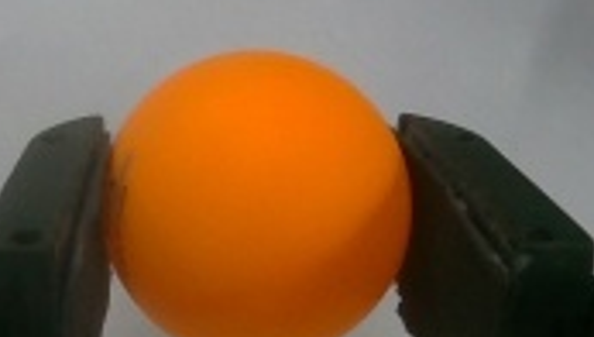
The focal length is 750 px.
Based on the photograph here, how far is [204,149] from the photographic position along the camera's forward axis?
0.247 feet

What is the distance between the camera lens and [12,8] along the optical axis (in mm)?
177

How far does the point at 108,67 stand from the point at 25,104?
24 millimetres

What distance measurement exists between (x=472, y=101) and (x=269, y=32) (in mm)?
64

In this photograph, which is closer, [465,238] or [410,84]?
[465,238]

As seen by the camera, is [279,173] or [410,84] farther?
[410,84]

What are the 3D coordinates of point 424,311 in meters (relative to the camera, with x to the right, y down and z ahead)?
(0.013, 0.015, 0.083)

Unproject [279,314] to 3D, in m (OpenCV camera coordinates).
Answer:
(-0.002, 0.015, 0.077)

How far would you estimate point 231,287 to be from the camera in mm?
75

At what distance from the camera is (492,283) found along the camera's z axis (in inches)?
2.67

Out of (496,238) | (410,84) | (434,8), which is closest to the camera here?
(496,238)

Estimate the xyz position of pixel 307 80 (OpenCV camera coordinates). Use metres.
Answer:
(0.001, -0.010, 0.082)

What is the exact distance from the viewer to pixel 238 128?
76 millimetres

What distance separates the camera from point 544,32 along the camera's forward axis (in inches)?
10.13

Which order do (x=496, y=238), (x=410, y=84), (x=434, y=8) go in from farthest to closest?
(x=434, y=8) > (x=410, y=84) > (x=496, y=238)

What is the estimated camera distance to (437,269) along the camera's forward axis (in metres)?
0.079

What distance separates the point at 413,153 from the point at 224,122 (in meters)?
0.023

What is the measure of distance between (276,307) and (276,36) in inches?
5.57

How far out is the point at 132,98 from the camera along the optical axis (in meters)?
0.179

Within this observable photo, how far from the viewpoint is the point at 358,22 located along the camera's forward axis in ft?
0.736

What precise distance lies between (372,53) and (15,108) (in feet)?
0.343

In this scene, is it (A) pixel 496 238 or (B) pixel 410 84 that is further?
(B) pixel 410 84
